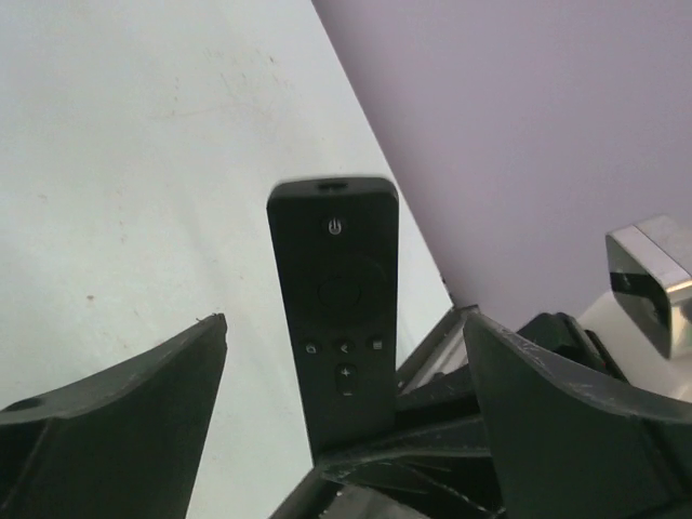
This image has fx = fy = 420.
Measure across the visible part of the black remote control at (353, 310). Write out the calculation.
True size ~ 3.8 cm
Edge pixels: (287, 322), (396, 303)
Size in pixels = sqrt((396 - 287)**2 + (322 - 303)**2) = 111 px
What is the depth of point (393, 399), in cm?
17.5
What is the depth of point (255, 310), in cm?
44.3
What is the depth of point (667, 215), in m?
0.159
